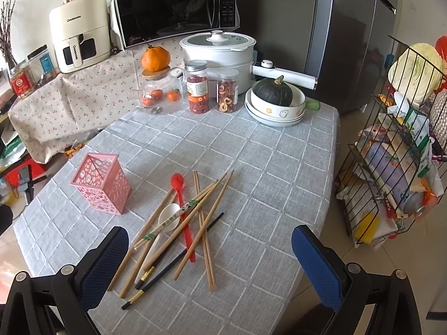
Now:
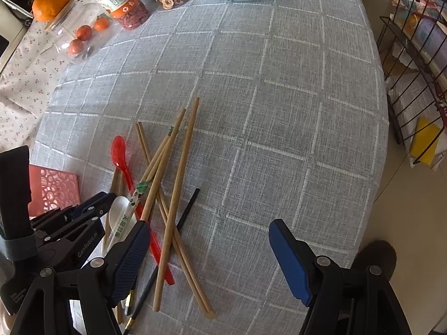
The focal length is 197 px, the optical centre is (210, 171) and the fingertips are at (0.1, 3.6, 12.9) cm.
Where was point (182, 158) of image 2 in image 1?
[219, 196]
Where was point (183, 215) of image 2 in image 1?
[211, 224]
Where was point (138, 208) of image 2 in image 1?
[183, 214]
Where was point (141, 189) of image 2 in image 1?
[191, 203]
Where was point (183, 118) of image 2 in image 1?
[224, 178]
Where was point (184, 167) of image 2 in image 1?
[219, 201]
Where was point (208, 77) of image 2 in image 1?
[239, 162]
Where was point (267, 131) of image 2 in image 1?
[263, 195]
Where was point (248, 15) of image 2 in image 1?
[267, 134]
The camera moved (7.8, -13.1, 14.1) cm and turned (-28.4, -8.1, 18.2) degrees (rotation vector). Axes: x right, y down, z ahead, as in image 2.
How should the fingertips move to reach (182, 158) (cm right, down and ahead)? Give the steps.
Match in image 1: (219, 196)
Lens distortion: small
Without the rotation = (219, 196) rotated by (28.4, 8.1, -18.2) degrees = (240, 86)
Parallax in y = 86 − 158 = -72 px
Pixels from centre = 86 − 171 = -85 px
Depth = (focal length × move down − pixels from centre × move ahead) / parallax = (197 × (-13.1) − (-85) × 14.1) / (-72) = (-2580.7 − (-1198.5)) / (-72) = -1382.2 / (-72) = 19.2 cm
Right of the camera = (x − centre x) × depth / focal length = (182 − 210) × 19.2 / 197 = -2.7 cm
Down from the camera = (y − centre y) × depth / focal length = (158 − 171) × 19.2 / 197 = -1.3 cm
Offset = (right, down, depth) − fingertips = (-2.7, -1.3, 19.2) − (0.1, 3.6, 12.9) = (-2.8, -4.9, 6.3) cm
Would closing now pinch that exact spot? no
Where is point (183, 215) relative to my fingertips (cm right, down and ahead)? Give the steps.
Match in image 1: (211, 224)
Lens distortion: small
Without the rotation = (211, 224) rotated by (28.4, 8.1, -18.2) degrees = (240, 118)
Parallax in y = 118 − 215 = -97 px
Pixels from centre = 118 − 171 = -53 px
Depth = (focal length × move down − pixels from centre × move ahead) / parallax = (197 × (-13.1) − (-53) × 14.1) / (-97) = (-2580.7 − (-747.3)) / (-97) = -1833.4 / (-97) = 18.9 cm
Right of the camera = (x − centre x) × depth / focal length = (183 − 210) × 18.9 / 197 = -2.6 cm
Down from the camera = (y − centre y) × depth / focal length = (215 − 171) × 18.9 / 197 = 4.2 cm
Offset = (right, down, depth) − fingertips = (-2.6, 4.2, 18.9) − (0.1, 3.6, 12.9) = (-2.7, 0.6, 6.0) cm
Would closing now pinch that exact spot? no
